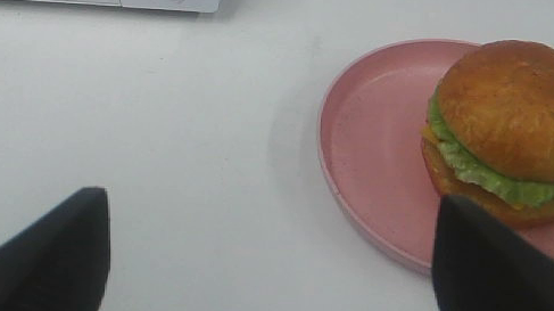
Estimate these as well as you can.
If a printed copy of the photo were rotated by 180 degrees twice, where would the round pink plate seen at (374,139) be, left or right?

right

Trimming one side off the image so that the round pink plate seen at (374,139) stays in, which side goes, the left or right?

left

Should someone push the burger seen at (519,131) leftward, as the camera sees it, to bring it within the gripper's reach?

yes

